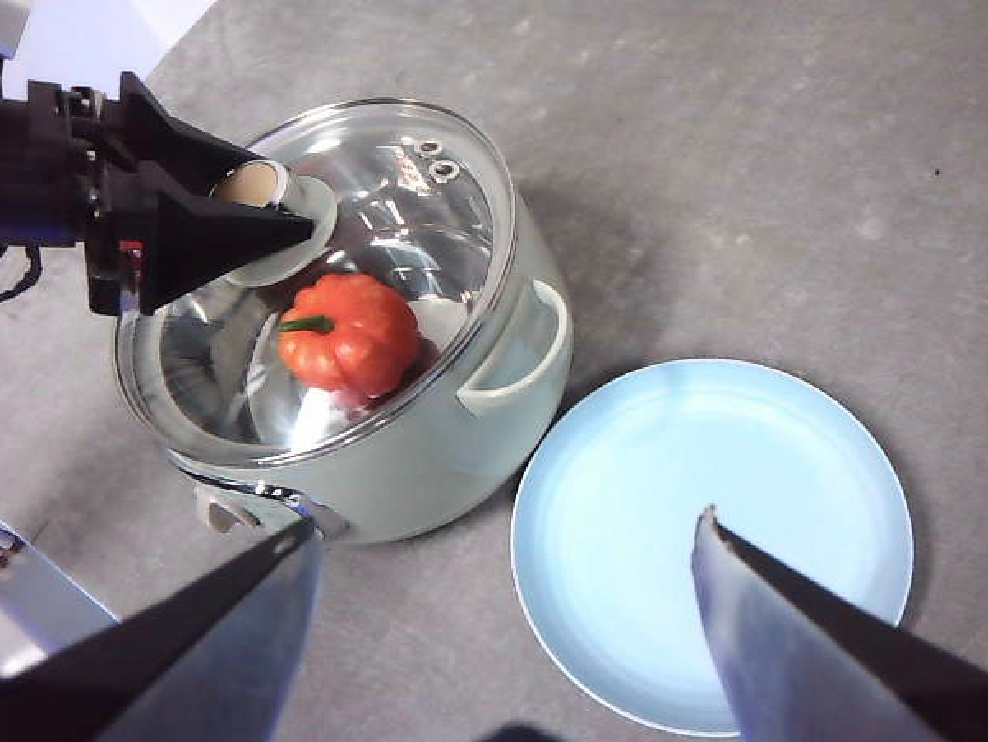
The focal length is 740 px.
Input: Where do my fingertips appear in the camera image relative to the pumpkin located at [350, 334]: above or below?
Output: below
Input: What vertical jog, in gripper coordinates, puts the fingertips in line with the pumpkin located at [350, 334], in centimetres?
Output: down 4.6 cm
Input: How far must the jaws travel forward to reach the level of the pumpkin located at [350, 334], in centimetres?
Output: approximately 27.7 cm
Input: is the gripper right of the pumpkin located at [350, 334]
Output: yep
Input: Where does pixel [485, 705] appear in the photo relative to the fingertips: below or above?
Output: below
